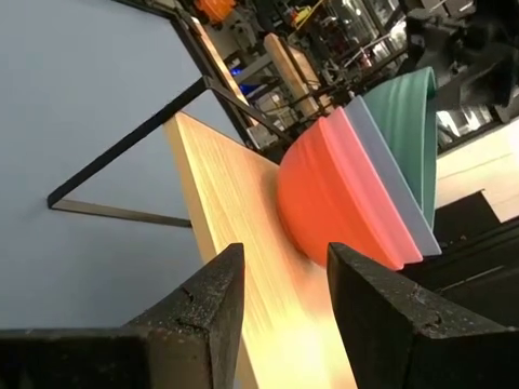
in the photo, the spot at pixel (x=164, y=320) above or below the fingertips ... below
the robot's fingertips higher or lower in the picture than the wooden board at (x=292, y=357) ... higher
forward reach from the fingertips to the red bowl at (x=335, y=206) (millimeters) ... 157
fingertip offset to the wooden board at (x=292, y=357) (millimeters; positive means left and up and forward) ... -16, -128, 90
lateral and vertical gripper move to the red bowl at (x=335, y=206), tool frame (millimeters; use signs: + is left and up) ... -52, -44
